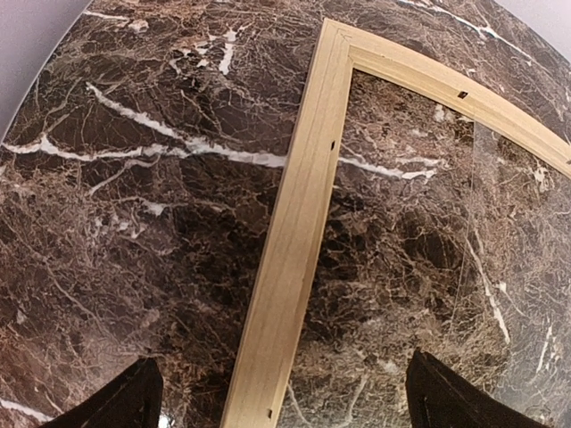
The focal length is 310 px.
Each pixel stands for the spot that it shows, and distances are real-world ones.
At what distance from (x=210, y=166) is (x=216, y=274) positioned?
55 millimetres

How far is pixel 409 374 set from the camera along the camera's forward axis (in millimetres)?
91

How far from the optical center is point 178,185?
152 millimetres

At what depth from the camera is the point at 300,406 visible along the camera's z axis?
5.34 inches

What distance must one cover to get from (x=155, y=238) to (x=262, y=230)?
5.4 centimetres

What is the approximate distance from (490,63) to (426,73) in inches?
4.90

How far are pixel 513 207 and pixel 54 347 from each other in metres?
0.309

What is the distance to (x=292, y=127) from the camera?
16.7 cm

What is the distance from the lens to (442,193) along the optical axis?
171 millimetres

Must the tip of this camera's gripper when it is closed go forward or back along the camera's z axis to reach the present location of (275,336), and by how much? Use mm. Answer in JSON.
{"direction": "forward", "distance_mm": 33}

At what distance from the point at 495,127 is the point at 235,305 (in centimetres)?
22.0

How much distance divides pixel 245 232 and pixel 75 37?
0.632ft

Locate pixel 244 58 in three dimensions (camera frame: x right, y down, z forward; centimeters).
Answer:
(-2.1, -9.8, 17.3)

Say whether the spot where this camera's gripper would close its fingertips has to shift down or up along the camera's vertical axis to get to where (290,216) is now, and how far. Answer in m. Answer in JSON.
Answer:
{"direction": "up", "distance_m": 0.054}

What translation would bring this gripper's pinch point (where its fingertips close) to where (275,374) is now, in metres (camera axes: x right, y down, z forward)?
(-0.004, 0.016, 0.029)

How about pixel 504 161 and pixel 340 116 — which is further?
pixel 504 161

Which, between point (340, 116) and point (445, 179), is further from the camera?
point (445, 179)

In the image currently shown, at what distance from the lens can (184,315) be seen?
0.455ft

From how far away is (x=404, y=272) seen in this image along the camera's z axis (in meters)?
0.158

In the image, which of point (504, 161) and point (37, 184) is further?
point (504, 161)

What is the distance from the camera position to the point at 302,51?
18.0 centimetres

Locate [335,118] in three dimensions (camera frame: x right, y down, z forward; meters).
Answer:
(0.029, -0.049, 0.147)

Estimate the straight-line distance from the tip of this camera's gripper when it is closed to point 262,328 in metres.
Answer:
0.034

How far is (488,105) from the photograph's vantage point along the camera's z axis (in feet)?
0.539

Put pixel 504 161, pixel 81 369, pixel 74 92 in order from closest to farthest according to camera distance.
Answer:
pixel 81 369
pixel 74 92
pixel 504 161

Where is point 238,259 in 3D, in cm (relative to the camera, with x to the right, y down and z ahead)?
(-1.9, 2.2, 14.8)

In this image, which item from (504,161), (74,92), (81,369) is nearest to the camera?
(81,369)
